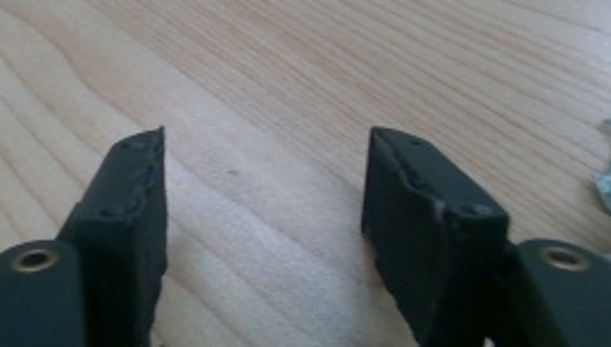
### Depth estimate for pixel x=236, y=241, please.
Roughly 109 mm.

### How much extra depth does pixel x=295, y=300 have over pixel x=474, y=317?
Roughly 27 mm.

### Estimate the distance from the camera to pixel x=272, y=39.
Roughly 138 mm.

### In three-dimensional space, how far apart are pixel x=374, y=112 and pixel x=281, y=148?
Roughly 24 mm.

### What's the depth to pixel x=279, y=229?
Roughly 111 mm.

### Pixel x=281, y=148 is how far from the camera?
Roughly 121 mm.

### Let me know the depth of pixel x=374, y=112.
Roughly 127 mm.

